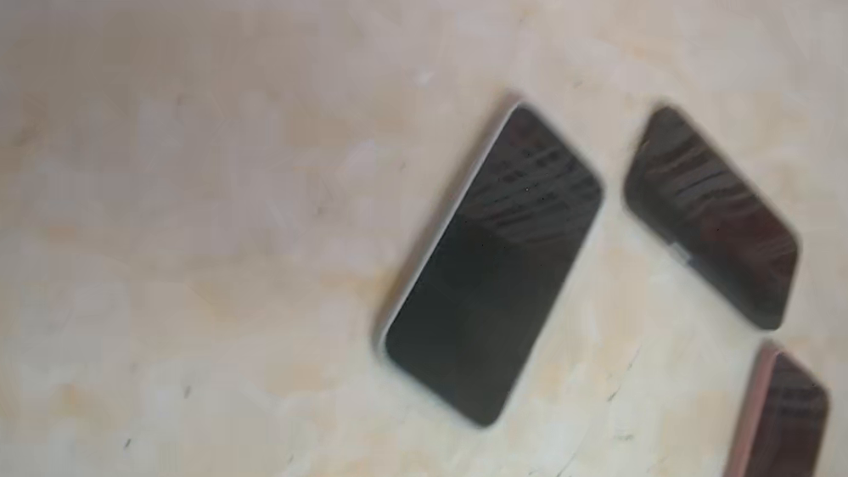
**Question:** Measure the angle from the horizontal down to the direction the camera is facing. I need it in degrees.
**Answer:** 61

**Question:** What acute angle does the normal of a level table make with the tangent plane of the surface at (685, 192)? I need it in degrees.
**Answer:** 89

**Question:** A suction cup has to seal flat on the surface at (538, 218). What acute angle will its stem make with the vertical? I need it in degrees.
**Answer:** 1

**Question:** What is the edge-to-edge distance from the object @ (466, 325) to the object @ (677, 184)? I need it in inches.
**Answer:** 1.2

